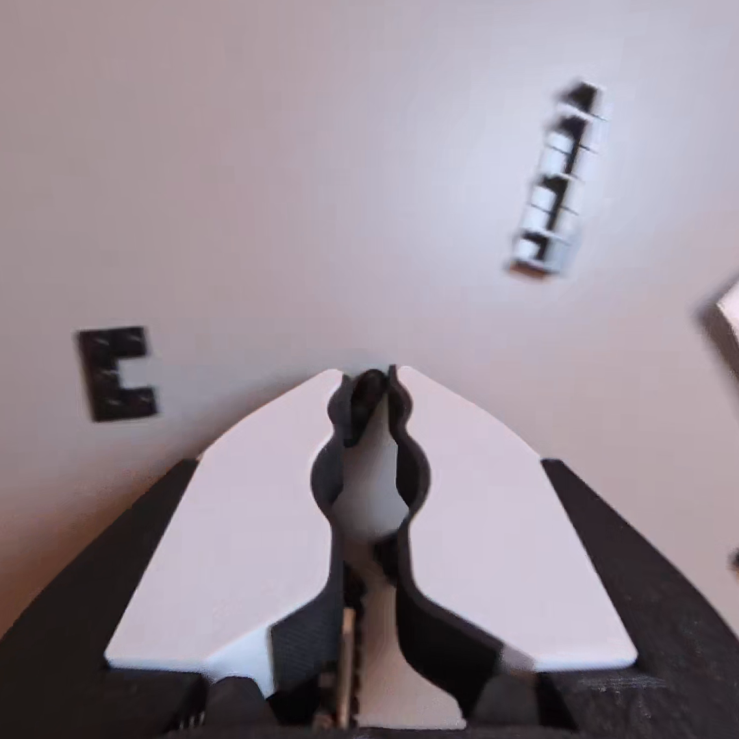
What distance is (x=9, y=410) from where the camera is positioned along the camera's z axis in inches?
5.39

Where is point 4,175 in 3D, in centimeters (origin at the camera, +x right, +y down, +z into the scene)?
(-8.8, -4.6, 13.1)

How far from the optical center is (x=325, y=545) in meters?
0.077

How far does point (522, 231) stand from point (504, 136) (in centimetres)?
2.5

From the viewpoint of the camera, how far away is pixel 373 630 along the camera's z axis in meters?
0.160

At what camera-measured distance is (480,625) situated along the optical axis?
0.212 ft

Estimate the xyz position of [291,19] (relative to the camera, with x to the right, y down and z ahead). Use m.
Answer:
(-0.019, -0.085, 0.136)

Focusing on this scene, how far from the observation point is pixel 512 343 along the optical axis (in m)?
0.155

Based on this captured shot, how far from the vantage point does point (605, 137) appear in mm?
150

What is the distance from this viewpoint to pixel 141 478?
144 mm

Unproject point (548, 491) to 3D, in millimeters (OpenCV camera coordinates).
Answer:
(30, 21, 87)

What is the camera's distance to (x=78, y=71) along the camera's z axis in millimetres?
130

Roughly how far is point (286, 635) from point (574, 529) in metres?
0.046

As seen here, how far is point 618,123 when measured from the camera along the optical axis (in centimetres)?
15.0

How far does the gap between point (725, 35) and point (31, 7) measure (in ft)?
0.583
